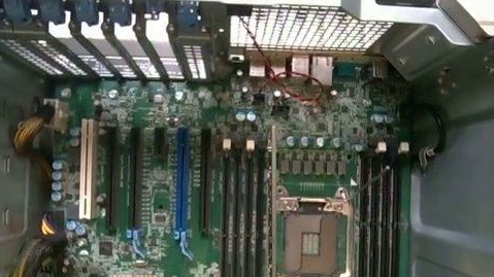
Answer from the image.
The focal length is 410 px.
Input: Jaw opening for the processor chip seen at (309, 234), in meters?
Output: 0.047 meters
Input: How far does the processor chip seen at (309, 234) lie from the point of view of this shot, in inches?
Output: 14.4 inches
